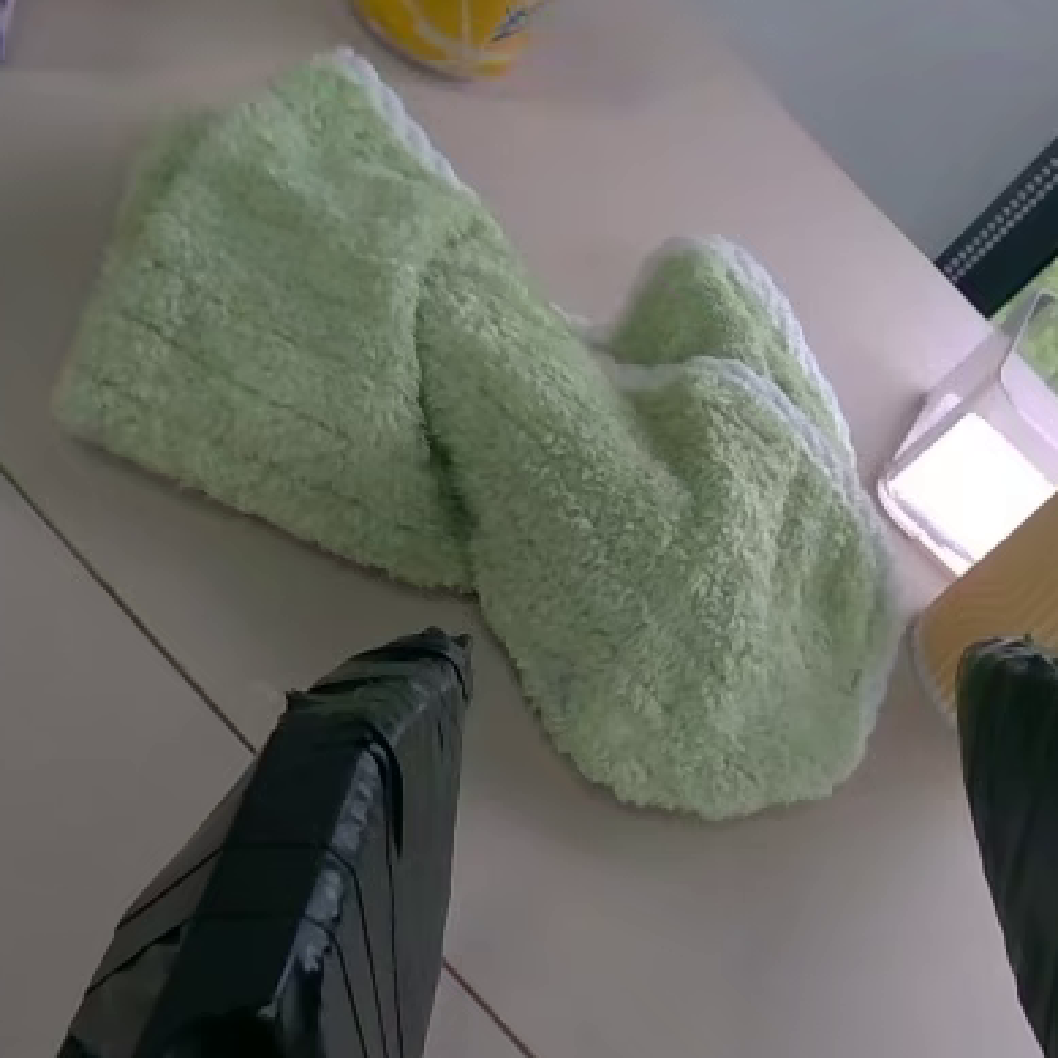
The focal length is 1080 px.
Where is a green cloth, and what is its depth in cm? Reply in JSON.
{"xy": [480, 450], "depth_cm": 22.4}
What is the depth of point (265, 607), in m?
0.21
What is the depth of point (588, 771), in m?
0.23
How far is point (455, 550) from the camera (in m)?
0.23
